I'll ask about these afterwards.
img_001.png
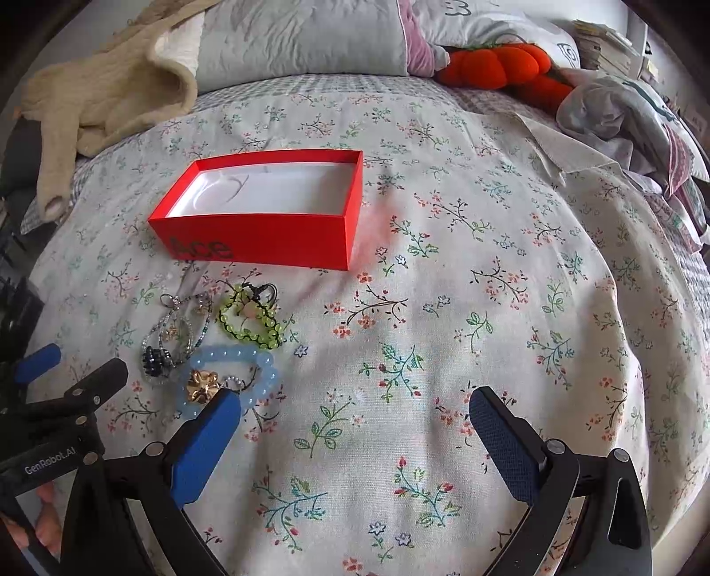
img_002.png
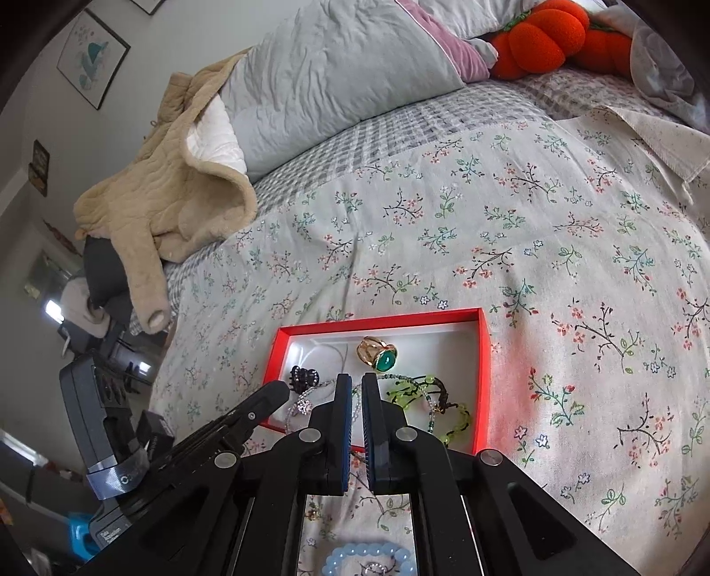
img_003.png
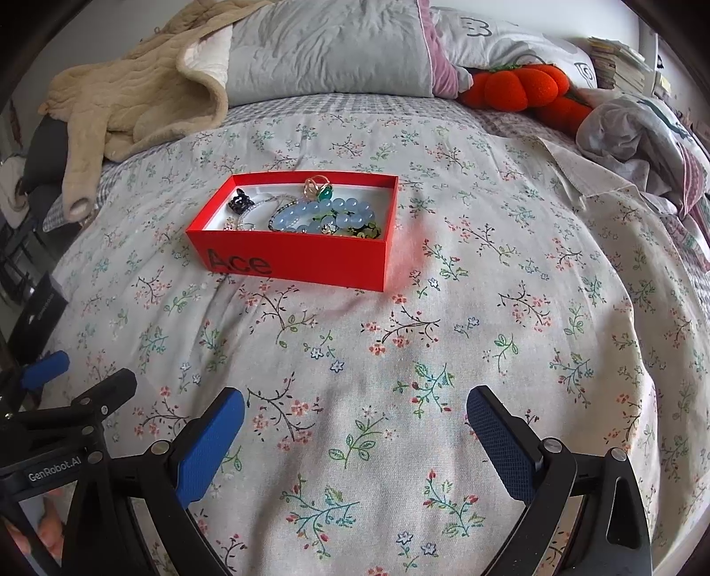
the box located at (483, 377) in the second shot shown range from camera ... 138 mm
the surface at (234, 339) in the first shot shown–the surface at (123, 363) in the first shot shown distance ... 84 mm
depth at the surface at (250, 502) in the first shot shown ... 122 mm
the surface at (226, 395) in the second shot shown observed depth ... 334 mm
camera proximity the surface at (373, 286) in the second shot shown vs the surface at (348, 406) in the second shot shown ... The surface at (348, 406) in the second shot shown
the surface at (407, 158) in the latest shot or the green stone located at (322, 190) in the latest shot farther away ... The surface at (407, 158) in the latest shot
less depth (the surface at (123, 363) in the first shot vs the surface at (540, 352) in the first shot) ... The surface at (123, 363) in the first shot
